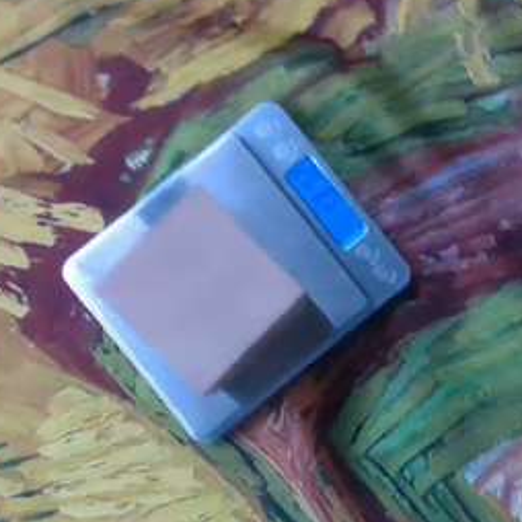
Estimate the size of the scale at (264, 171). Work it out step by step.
Actual span ≈ 12.5 cm
Opposite edges: (130, 358), (345, 185)
Span in the image = sqrt((345 - 130)^2 + (358 - 185)^2) = 276 px
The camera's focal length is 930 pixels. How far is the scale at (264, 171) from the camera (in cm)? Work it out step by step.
Depth = focal length * actual span / span in the image = 930 * 12.5 / 276 = 42.1 cm
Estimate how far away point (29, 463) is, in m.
0.43
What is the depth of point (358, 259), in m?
0.42
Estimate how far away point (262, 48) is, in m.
0.43
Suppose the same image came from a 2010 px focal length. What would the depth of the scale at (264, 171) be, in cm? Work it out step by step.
Depth = focal length * actual span / span in the image = 2010 * 12.5 / 276 = 91.0 cm
